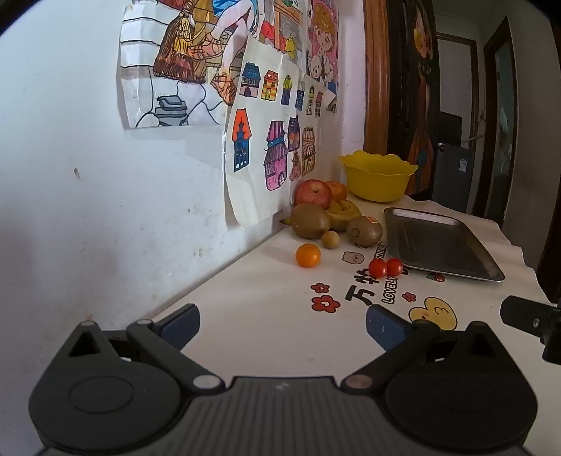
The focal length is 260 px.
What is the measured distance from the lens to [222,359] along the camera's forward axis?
19.6 centimetres

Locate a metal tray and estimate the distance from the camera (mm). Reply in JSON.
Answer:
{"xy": [438, 242], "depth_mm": 429}

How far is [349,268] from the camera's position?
341mm

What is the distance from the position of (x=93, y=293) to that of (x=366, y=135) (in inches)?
31.13

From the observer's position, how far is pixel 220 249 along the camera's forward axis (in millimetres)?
322

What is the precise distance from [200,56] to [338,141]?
1.939ft

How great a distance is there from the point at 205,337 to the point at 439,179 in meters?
2.032

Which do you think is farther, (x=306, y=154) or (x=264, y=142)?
(x=306, y=154)

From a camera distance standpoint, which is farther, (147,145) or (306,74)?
(306,74)

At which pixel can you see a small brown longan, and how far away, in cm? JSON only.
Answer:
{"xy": [330, 239], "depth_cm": 38.6}

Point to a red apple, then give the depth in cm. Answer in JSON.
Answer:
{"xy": [313, 192], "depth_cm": 47.6}

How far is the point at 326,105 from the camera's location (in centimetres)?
55.1

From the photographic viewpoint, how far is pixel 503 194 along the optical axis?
69.68 inches

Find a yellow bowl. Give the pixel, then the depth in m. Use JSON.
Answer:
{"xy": [378, 176], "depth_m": 0.587}

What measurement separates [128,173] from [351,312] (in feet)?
0.814

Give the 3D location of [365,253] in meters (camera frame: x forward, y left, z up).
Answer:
(0.384, -0.126, -0.014)

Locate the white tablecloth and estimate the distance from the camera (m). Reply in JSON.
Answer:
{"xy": [274, 316], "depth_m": 0.250}

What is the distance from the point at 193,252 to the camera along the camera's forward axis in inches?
10.91

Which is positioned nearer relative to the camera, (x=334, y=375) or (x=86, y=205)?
(x=86, y=205)

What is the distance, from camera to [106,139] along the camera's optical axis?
0.152 metres

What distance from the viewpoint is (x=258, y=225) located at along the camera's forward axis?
1.298ft

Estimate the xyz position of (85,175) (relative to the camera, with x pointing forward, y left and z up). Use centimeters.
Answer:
(14.4, 14.3, 5.0)
